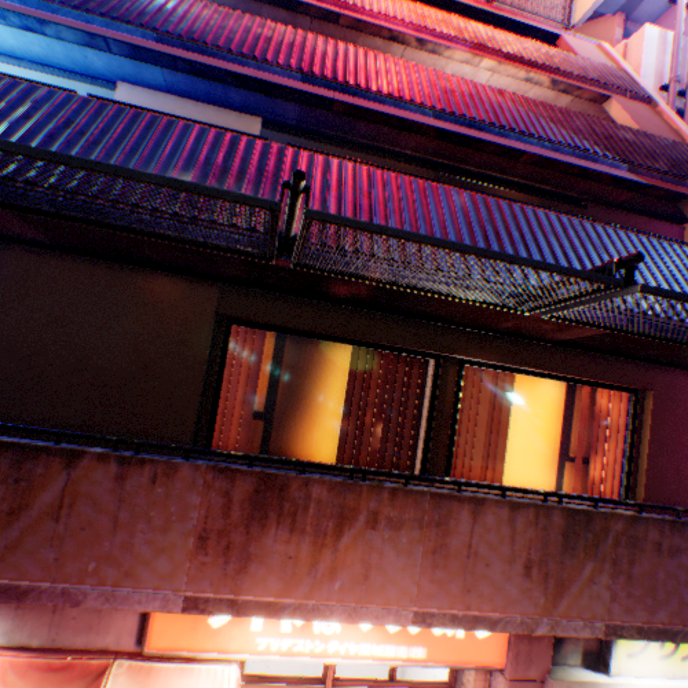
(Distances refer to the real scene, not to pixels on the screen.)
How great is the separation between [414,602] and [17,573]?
326cm

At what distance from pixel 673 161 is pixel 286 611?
949 cm

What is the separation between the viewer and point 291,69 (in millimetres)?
6497

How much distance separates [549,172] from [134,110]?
6405mm

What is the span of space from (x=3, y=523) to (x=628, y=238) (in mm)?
7332

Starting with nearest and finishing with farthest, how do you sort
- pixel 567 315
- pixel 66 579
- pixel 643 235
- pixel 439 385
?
1. pixel 66 579
2. pixel 567 315
3. pixel 439 385
4. pixel 643 235

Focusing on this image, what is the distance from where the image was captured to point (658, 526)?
4409mm

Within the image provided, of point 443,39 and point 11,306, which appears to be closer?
point 11,306

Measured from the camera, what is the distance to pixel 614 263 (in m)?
3.36

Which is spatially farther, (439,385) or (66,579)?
(439,385)

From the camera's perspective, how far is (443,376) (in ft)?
18.6

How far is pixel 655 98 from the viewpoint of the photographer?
10.2m

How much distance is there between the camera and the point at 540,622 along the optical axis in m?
4.09

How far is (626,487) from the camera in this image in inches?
237

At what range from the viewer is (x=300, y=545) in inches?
146

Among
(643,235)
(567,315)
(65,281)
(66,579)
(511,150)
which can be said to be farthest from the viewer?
(511,150)

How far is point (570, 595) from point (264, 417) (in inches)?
152

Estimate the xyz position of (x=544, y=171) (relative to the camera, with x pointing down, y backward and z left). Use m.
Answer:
(-2.89, -7.65, -3.39)

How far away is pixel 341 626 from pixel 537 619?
2.02 meters

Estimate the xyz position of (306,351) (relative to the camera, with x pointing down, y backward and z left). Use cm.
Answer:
(12, -588, 51)

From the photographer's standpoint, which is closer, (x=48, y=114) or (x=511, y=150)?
(x=48, y=114)

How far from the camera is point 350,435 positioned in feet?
18.4

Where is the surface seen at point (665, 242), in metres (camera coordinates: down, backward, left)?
(-1.34, -6.04, -4.32)
